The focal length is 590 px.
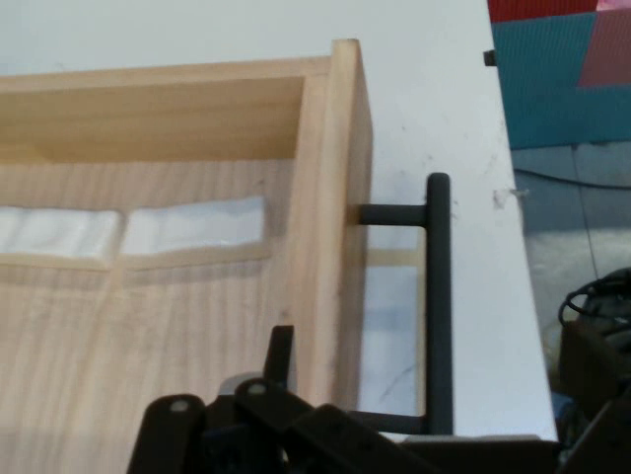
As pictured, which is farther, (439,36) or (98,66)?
(98,66)

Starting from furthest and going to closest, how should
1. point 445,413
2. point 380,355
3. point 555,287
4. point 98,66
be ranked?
point 555,287 → point 98,66 → point 380,355 → point 445,413

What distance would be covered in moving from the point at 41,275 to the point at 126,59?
0.773 ft

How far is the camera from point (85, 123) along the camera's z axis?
1.417 feet

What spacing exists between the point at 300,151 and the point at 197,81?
0.093 metres

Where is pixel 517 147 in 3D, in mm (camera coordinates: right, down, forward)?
(340, -150, 1016)

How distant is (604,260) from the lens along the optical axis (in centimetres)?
91.7

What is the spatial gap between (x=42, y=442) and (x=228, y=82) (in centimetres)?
26.7

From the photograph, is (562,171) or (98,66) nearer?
(98,66)

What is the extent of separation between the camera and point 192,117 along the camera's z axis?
415 millimetres

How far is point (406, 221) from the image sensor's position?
14.33 inches

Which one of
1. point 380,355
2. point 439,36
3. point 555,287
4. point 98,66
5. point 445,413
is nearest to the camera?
point 445,413

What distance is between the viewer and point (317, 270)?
12.14 inches

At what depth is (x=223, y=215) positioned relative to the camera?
422 millimetres

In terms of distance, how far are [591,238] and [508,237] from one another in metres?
0.599

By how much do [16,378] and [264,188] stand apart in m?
0.219

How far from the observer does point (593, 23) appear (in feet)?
2.548

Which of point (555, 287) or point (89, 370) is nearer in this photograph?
point (89, 370)

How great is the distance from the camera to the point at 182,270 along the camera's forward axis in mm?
429

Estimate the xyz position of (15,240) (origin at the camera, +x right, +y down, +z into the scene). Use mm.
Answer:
(-221, 3, 443)

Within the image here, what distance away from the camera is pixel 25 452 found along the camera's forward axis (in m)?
0.398

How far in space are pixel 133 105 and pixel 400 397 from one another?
0.263m

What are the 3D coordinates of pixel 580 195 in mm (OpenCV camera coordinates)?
(427, -67, 974)
